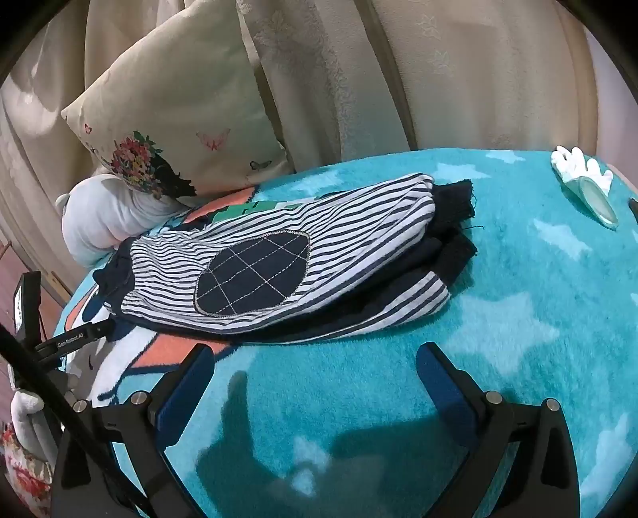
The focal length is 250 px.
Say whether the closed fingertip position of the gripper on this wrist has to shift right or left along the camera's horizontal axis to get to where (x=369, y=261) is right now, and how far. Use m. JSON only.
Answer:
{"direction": "right", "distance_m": 0.025}

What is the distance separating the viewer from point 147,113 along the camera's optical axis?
18.4cm

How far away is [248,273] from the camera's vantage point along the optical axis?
178mm

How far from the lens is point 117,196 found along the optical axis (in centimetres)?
32.9

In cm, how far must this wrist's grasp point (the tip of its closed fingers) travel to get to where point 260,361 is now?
3.5

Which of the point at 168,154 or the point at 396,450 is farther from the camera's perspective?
the point at 168,154

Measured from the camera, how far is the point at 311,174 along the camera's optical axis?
278mm

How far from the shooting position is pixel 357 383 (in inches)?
4.11

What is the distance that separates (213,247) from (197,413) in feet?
0.503

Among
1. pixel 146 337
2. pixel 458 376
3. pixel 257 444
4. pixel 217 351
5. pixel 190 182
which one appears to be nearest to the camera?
pixel 458 376

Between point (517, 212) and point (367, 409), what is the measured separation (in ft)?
0.584

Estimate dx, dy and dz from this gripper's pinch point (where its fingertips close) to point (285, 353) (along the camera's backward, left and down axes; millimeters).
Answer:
(1, 18, 7)

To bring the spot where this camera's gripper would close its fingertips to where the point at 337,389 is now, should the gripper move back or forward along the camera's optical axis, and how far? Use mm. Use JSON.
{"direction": "back", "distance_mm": 24}

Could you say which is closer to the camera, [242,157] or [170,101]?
[170,101]

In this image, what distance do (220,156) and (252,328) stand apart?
236 mm

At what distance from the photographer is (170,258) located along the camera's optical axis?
232 mm

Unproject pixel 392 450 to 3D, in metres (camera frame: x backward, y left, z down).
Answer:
(-0.078, -0.031, 0.072)

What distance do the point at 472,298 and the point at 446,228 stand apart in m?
0.040

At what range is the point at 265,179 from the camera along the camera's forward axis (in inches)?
12.46

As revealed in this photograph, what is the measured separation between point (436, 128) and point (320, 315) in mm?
275

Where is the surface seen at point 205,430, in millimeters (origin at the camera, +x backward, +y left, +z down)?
(-105, 62, 87)

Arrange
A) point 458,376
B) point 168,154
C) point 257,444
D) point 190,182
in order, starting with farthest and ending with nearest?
point 190,182 > point 168,154 > point 257,444 > point 458,376

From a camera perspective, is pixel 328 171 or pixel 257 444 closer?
pixel 257 444

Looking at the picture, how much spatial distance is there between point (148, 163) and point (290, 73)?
216mm

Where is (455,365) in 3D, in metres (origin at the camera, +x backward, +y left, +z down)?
(-0.092, -0.063, 0.041)

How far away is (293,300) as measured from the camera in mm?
140

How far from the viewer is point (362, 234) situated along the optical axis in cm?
14.2
